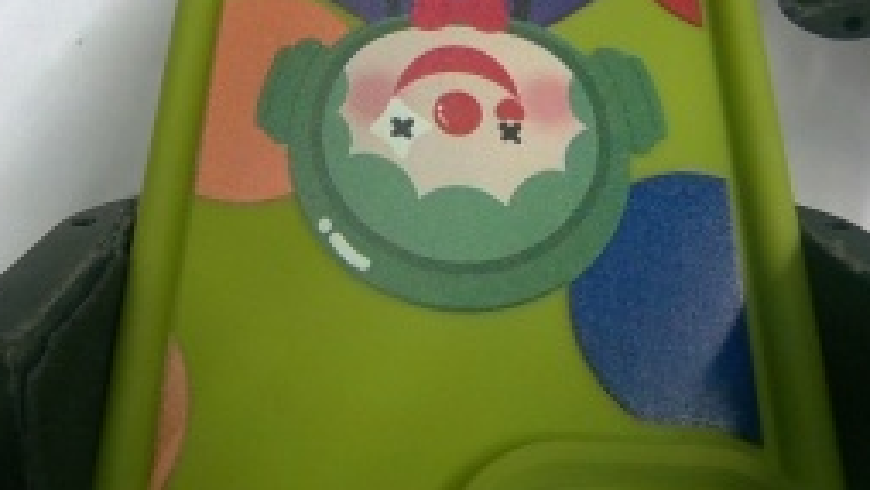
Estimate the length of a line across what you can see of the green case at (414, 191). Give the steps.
Real size: about 6.7 cm
Edge pixels: (145, 191), (789, 191)
Size in the image = 789 - 145 = 644 px
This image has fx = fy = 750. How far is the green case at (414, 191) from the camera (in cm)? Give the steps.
Distance = focal length * real size / size in the image = 750 * 6.7 / 644 = 7.8 cm
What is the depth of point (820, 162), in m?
0.176
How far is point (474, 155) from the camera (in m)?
0.080
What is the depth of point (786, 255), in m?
0.074
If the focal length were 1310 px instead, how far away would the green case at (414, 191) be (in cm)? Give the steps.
Distance = focal length * real size / size in the image = 1310 * 6.7 / 644 = 13.6 cm
